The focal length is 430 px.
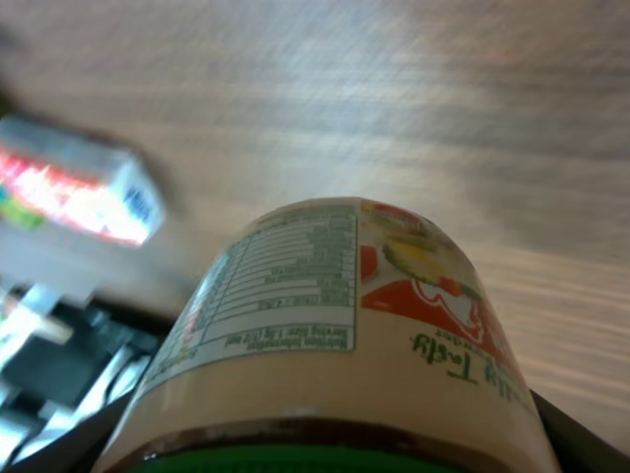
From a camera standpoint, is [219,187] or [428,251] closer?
[428,251]

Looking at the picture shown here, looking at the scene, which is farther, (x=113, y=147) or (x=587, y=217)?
(x=113, y=147)

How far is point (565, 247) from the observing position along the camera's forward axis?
5.64 inches

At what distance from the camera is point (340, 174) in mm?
159

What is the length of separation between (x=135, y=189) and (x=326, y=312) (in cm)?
17.1

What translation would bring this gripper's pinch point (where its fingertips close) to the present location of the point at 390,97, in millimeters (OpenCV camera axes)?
(18, -75, 28)

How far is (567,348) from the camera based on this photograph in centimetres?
19.6

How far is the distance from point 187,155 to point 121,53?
0.159ft

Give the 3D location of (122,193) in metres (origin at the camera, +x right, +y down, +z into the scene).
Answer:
(-0.088, -0.020, 0.199)

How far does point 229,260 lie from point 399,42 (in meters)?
0.071

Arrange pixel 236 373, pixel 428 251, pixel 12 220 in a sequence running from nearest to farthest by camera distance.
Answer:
1. pixel 236 373
2. pixel 428 251
3. pixel 12 220

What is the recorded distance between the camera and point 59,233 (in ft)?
1.180

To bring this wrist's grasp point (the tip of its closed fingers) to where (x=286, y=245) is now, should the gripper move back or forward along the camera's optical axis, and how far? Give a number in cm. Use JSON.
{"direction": "back", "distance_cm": 1.7}

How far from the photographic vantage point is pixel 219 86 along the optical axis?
0.483ft

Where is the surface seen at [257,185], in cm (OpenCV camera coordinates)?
(-2.5, -2.2, 18.7)

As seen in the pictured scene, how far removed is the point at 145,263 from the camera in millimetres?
336

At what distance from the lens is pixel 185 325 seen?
0.074 meters

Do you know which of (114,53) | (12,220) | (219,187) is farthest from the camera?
(12,220)

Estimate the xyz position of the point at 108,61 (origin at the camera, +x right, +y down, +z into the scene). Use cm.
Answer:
(-7.7, -6.5, 16.0)

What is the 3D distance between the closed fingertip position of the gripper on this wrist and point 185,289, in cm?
27.7

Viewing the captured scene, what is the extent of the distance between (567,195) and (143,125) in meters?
0.164

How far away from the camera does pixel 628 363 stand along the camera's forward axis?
18.6cm

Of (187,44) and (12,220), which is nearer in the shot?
(187,44)

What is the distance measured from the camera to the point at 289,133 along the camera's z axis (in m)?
0.152

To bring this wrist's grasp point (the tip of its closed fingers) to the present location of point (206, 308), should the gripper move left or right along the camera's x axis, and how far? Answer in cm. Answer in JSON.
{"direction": "left", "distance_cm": 2.2}

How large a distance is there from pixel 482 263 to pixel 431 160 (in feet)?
0.186

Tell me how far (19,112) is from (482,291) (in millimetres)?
236
